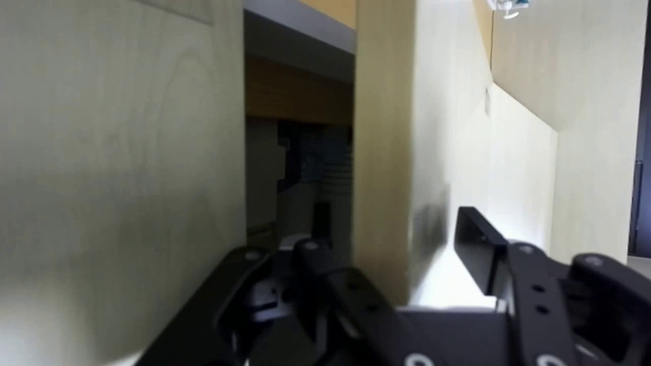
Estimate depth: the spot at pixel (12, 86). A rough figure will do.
7 centimeters

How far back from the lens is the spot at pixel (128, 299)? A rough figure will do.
9 centimeters

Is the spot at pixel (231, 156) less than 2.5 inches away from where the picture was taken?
no

